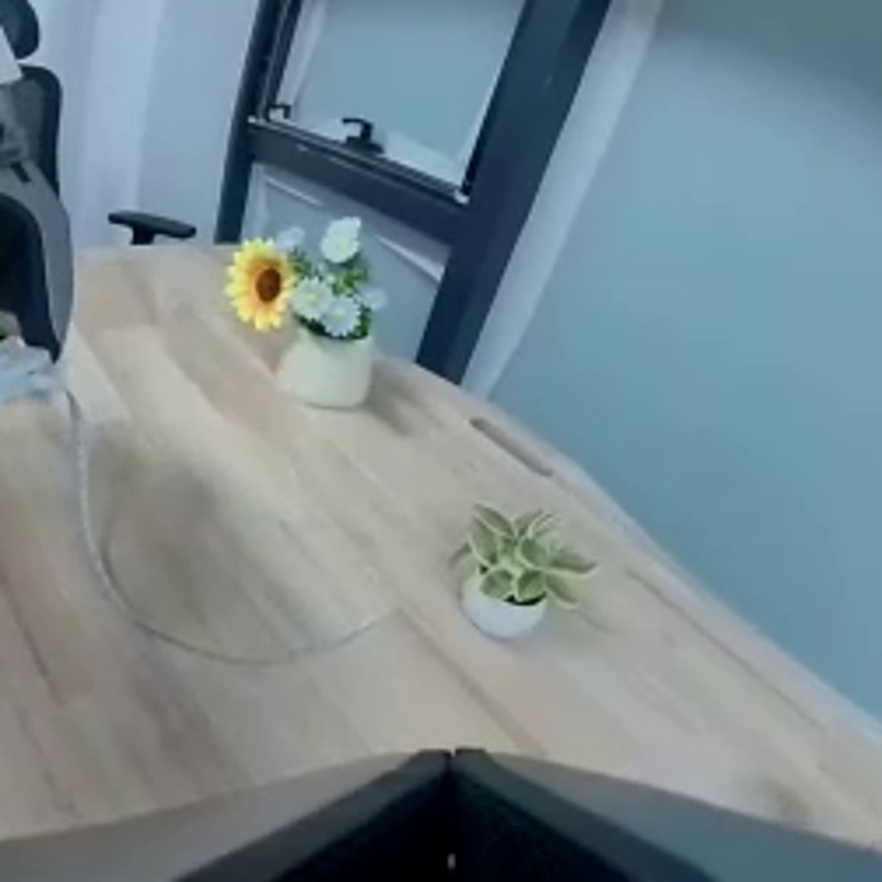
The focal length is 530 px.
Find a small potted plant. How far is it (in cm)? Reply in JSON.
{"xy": [516, 568], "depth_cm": 33.6}
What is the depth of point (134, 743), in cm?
24.3
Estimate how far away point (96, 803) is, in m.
0.21
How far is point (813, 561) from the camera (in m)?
0.74
